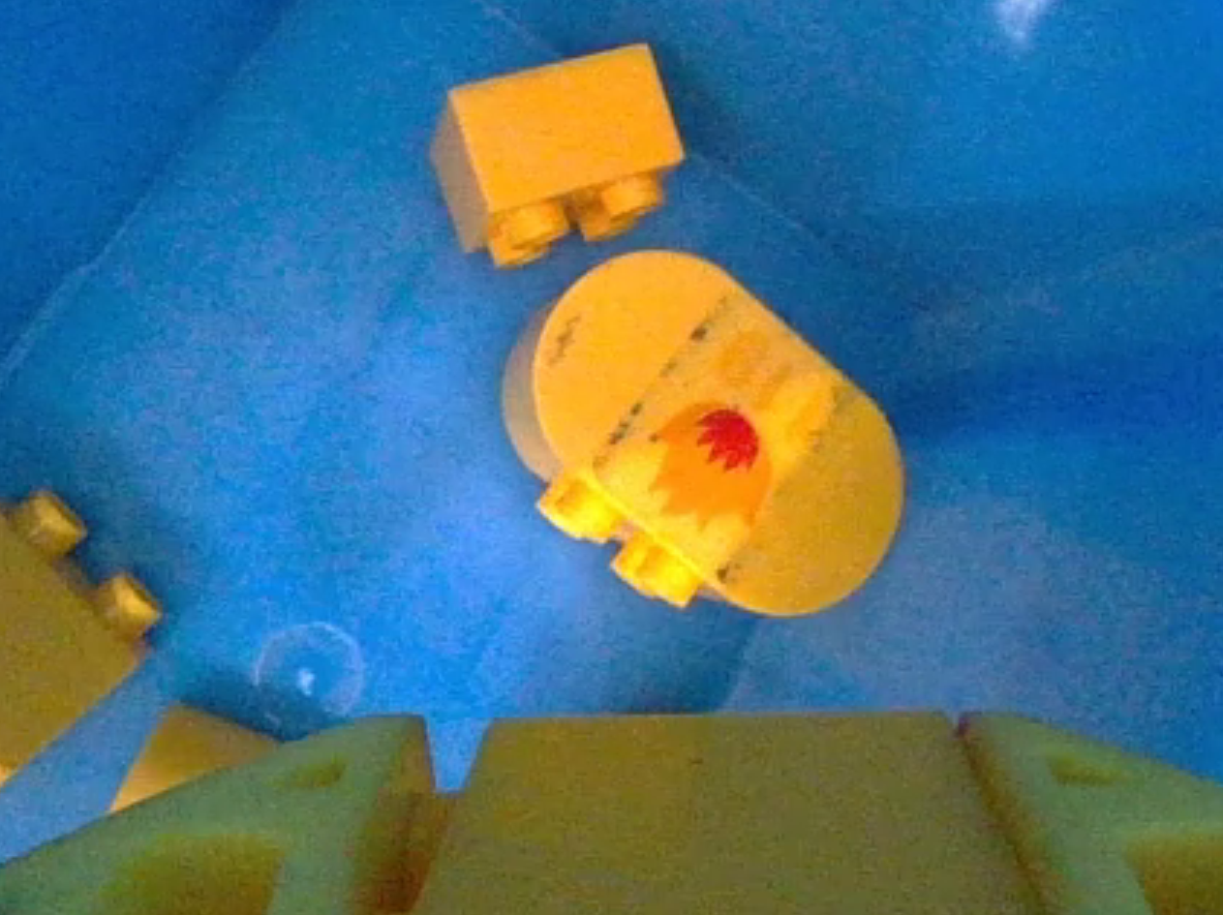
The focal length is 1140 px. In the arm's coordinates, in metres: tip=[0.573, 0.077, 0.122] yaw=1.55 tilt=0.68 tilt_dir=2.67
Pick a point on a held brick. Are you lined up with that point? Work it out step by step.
Held brick: pixel (724, 884)
Going straight down, the gripper lands at: (701, 779)
Offset right in the image ≈ -0.007 m (as if seen from straight overhead; perspective puts the point's pixel right of the landing spot)
Offset up in the image ≈ -0.001 m
Image right, in the arm's axes = (cos(yaw), sin(yaw)) = (cos(1.55), sin(1.55)) = (0.021, 1.000)
Image up, in the arm's axes = (-sin(yaw), cos(yaw)) = (-1.000, 0.021)
Move = offset right · image right + offset up · image up = -0.007 · (0.021, 1.000) + (-0.001) · (-1.000, 0.021) = (0.001, -0.007) m
Target = tip + move = (0.573, 0.077) + (0.001, -0.007) = (0.574, 0.070) m
Length of the move = √(0.001² + (-0.007)²) = 0.007 m
Lined up (within 0.02 m)? 0.007 < 0.02, so yes
